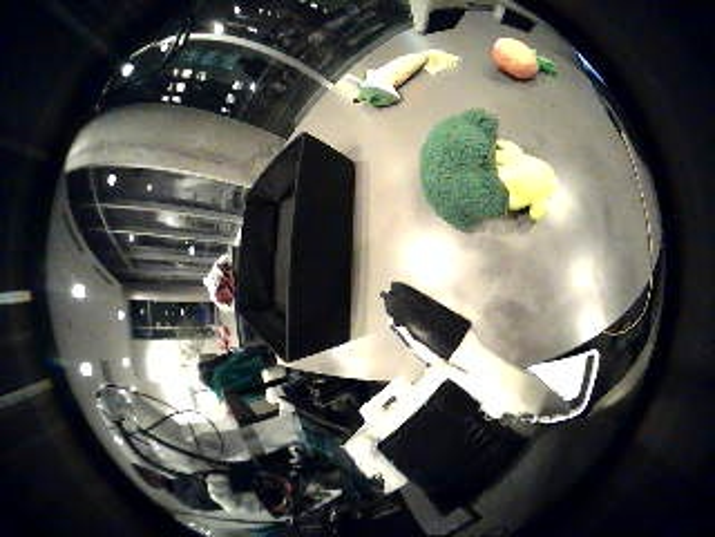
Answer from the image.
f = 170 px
At what distance from the camera does the black box-shaped container @ x=298, y=242 appear in cm? Round it. If it isn't there, say 'null'.
Answer:
24 cm.
